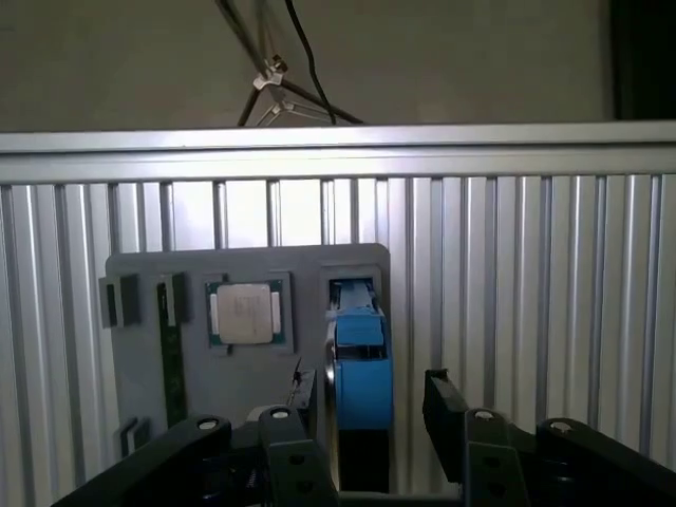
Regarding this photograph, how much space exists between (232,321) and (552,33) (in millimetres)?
1113

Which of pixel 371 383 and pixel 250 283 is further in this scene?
pixel 250 283

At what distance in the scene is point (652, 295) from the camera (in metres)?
0.306

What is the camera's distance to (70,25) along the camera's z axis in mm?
1056

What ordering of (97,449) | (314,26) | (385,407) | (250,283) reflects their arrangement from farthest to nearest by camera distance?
1. (314,26)
2. (97,449)
3. (250,283)
4. (385,407)

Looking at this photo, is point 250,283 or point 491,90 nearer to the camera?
point 250,283

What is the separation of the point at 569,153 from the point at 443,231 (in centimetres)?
11.0

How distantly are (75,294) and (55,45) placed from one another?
1.088 meters

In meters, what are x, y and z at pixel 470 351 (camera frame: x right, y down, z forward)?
(0.098, 0.071, 0.309)

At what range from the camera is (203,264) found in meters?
0.297

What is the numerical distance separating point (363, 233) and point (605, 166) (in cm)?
18.3

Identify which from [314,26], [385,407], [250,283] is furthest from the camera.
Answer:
[314,26]

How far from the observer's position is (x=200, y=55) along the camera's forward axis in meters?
1.049

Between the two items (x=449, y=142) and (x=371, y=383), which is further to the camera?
(x=449, y=142)

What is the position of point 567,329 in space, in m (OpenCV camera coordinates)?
(0.171, 0.055, 0.308)

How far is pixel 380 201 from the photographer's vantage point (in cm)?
30.3

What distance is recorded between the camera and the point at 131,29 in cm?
105.0

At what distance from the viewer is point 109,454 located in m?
0.312

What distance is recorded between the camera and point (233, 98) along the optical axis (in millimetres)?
1053

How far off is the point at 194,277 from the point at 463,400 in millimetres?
228

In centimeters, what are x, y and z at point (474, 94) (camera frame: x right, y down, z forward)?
(33.3, -39.8, 101.5)

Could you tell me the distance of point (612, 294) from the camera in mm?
305
